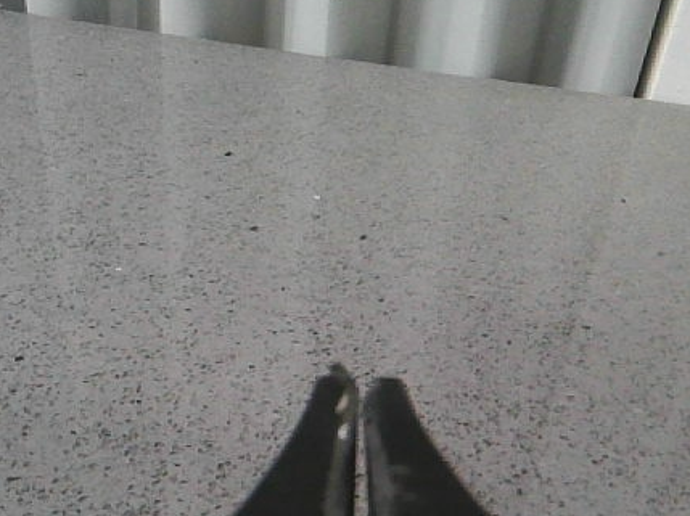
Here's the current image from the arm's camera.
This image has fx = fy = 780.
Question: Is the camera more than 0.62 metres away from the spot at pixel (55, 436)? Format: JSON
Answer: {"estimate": false}

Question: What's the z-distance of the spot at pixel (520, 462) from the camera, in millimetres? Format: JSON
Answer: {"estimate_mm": 302}

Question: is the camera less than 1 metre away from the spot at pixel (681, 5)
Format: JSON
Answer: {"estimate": true}

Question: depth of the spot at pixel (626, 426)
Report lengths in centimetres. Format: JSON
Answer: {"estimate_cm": 32.3}

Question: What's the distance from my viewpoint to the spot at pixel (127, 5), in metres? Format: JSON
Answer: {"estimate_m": 0.689}

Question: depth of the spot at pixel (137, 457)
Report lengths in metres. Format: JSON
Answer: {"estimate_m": 0.288}

